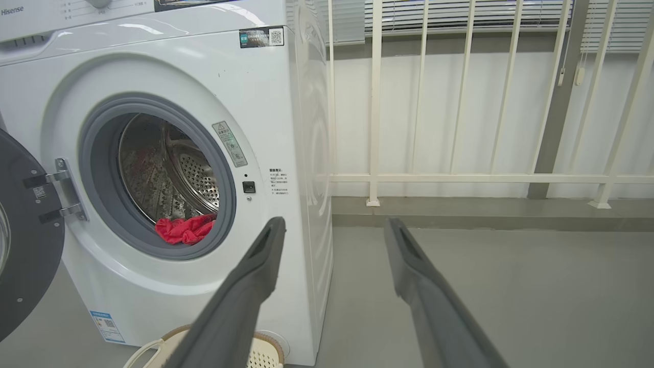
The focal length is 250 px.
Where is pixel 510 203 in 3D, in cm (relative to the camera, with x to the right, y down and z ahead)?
(103.1, -0.1, 134.8)

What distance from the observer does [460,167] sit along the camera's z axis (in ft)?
4.513

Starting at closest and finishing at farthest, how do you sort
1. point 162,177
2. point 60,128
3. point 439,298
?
point 439,298, point 60,128, point 162,177

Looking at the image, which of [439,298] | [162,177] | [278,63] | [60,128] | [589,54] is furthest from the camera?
[589,54]

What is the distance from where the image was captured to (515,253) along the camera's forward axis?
3.370 ft

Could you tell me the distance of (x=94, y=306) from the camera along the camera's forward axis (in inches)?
24.75

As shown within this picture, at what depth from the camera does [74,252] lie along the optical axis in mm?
567

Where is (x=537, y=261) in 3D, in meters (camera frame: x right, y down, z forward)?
(0.850, 0.232, 0.961)

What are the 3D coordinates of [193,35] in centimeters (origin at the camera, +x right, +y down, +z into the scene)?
(-19.3, -25.2, 37.0)

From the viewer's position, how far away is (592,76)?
1.066 m

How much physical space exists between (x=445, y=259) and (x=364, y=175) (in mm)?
598

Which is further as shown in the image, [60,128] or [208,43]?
[60,128]

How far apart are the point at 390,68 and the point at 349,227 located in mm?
853

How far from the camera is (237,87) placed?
1.272 feet

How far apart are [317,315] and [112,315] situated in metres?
0.525

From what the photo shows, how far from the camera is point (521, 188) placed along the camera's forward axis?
1.402 metres

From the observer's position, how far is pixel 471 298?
80.1 cm

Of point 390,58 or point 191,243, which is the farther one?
point 390,58

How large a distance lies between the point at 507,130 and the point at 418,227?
69.4 cm

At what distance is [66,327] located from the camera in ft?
2.513

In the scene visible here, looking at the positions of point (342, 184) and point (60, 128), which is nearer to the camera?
point (60, 128)

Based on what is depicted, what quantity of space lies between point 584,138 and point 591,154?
3.80 inches

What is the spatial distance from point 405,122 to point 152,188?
1.212 metres
